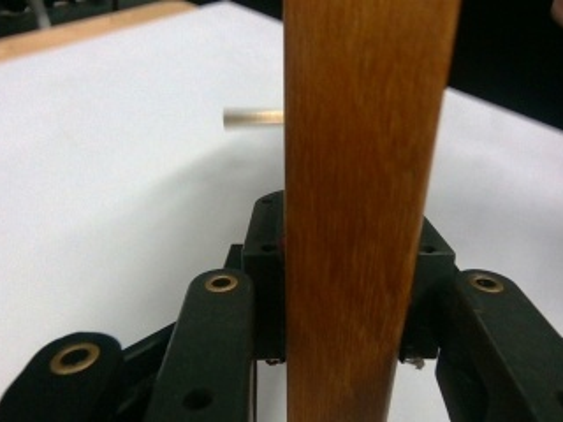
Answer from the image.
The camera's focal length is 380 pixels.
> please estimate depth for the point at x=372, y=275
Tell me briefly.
Around 6.8 centimetres.
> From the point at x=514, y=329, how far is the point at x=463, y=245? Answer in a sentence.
It's about 18.7 centimetres.
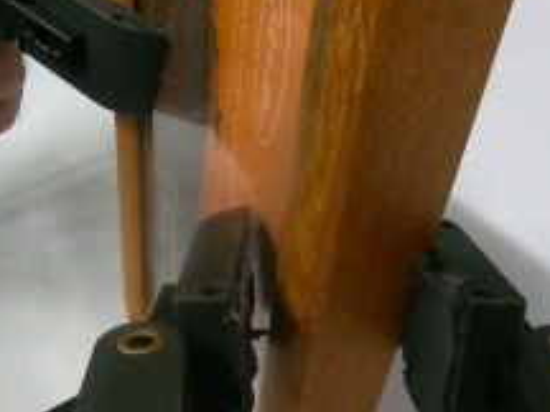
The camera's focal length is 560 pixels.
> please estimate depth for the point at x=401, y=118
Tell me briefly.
Around 6.5 centimetres.
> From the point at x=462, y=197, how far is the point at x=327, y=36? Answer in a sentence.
It's about 19.4 centimetres.
